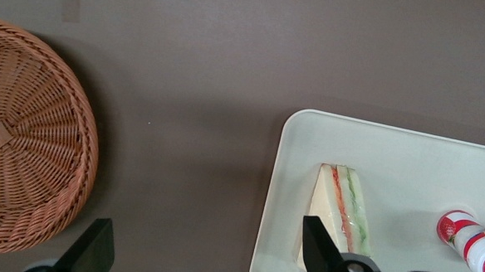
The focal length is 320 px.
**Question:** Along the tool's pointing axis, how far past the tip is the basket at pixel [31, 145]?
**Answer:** 259 mm

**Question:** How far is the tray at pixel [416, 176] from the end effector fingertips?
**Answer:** 360 mm

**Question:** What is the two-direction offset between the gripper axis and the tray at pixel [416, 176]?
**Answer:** right: 256 mm; down: 82 mm

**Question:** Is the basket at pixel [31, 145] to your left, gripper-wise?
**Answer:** yep

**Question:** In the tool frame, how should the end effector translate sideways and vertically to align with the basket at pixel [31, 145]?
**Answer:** left: 250 mm; down: 46 mm

